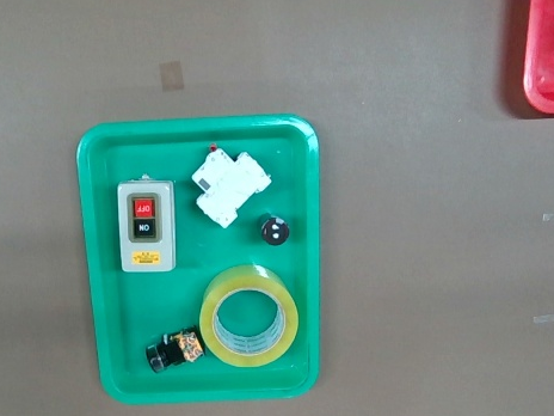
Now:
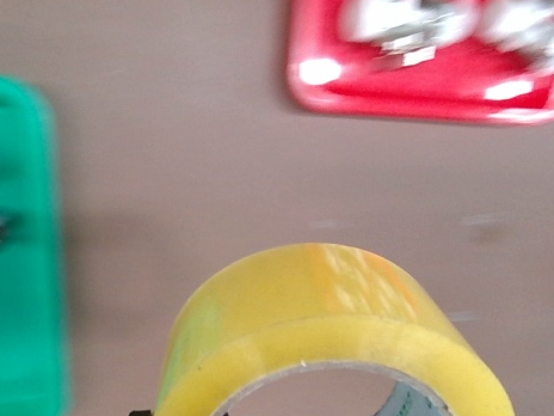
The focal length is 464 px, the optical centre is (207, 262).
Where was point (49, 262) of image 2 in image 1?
[314, 253]
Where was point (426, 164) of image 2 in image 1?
out of view
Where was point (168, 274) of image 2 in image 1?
[406, 265]
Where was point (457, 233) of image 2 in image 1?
out of view
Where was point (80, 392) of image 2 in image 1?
[329, 366]
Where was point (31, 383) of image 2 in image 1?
[291, 355]
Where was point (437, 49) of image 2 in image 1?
out of view
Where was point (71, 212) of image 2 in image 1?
[329, 214]
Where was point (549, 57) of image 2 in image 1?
out of view
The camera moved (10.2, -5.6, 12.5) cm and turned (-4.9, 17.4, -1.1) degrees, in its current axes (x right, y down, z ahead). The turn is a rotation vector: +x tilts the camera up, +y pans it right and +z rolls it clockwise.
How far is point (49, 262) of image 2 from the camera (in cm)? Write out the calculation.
Same point in image 1: (314, 253)
Lens distortion: small
Corrected for the turn = (314, 253) rotated by (4.9, -17.4, 1.1) degrees = (172, 214)
Disparity in x = 172 - 49 = 123 px
Pixels from centre = 172 - 207 = -35 px
Depth = (focal length * move right - pixels from centre * move ahead) / disparity = (464 * 10.2 - (-35) * 12.5) / 123 = (4732.8 - (-437.5)) / 123 = 5170.3 / 123 = 42.0 cm
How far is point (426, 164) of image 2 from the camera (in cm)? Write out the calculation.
Same point in image 1: out of view, so can't triangulate
Depth ~ 51.5 cm
